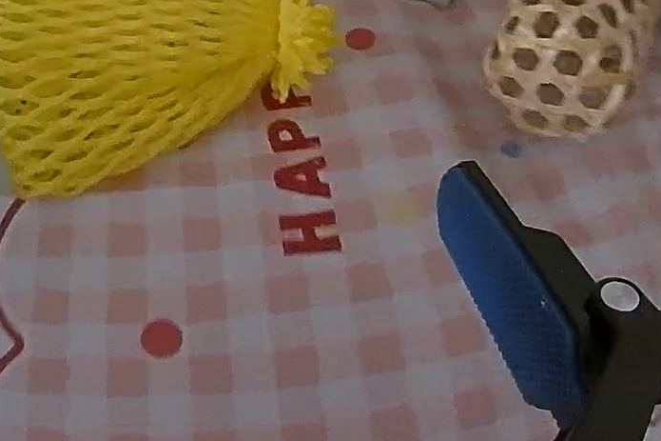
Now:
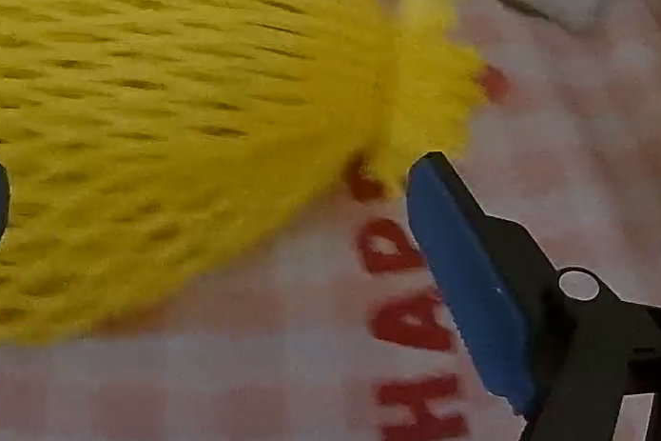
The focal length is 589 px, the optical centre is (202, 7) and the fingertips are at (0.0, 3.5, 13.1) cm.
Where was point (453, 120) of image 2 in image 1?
[319, 54]
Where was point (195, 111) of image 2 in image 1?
[162, 51]
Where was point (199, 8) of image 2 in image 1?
out of view
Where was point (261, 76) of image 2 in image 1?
[202, 32]
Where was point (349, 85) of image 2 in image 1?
[255, 33]
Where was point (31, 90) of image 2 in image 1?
[66, 40]
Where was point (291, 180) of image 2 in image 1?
[221, 93]
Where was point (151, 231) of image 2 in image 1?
[137, 122]
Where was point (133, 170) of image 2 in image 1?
[126, 87]
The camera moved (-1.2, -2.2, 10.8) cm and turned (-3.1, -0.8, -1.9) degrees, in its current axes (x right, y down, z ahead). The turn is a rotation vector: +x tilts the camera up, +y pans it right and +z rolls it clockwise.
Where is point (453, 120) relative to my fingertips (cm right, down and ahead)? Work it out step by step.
Same point in image 1: (319, 54)
Lens distortion: too large to triangulate
Depth by eye ≈ 13.8 cm
Right of the camera ≈ 6.4 cm
Down from the camera ≈ 2.9 cm
Offset = (right, down, depth) - fingertips = (6.4, 2.9, 13.8) - (0.0, 3.5, 13.1) = (6.4, -0.6, 0.7) cm
Is that point where the fingertips would close? no
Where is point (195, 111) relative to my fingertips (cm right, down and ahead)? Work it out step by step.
Same point in image 1: (162, 51)
Lens distortion: small
With the camera's turn undone = (162, 51) rotated by (3.1, 0.8, 1.9) degrees = (169, 18)
Disparity in y = 18 - 111 = -93 px
Pixels from centre = 18 - 7 = 11 px
Depth = (focal length · move down - pixels from centre · move ahead) / disparity = (589 · (-2.2) - 11 · 10.8) / (-93) = (-1295.8 - 118.8) / (-93) = -1414.6 / (-93) = 15.2 cm
Right of the camera = (x - centre x) · depth / focal length = (195 - 202) · 15.2 / 589 = -0.2 cm
Down from the camera = (y - centre y) · depth / focal length = (111 - 7) · 15.2 / 589 = 2.7 cm
Offset = (right, down, depth) - fingertips = (-0.2, 2.7, 15.2) - (0.0, 3.5, 13.1) = (-0.2, -0.8, 2.1) cm
Is that point where the fingertips would close? no
